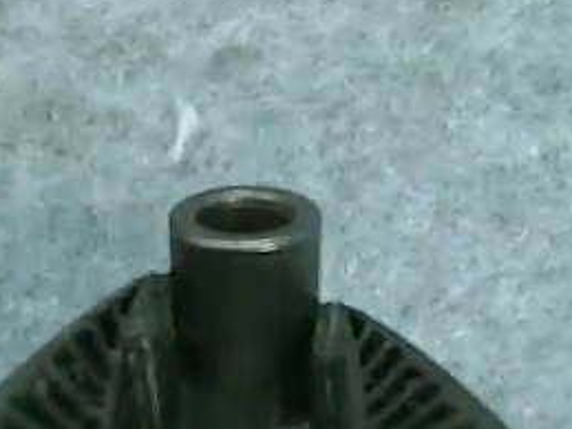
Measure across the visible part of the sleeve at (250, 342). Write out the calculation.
True span ≈ 1.6 cm
Edge pixels: (177, 342), (312, 342)
Span in pixels = 312 − 177 = 135 px
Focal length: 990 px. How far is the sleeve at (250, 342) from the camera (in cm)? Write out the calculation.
Depth = focal length × true span ÷ span in pixels = 990 × 1.6 ÷ 135 = 11.7 cm
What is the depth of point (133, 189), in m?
0.180
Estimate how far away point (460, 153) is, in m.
0.178
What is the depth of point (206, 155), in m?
0.180
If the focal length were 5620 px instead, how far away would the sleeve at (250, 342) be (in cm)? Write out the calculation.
Depth = focal length × true span ÷ span in pixels = 5620 × 1.6 ÷ 135 = 66.6 cm
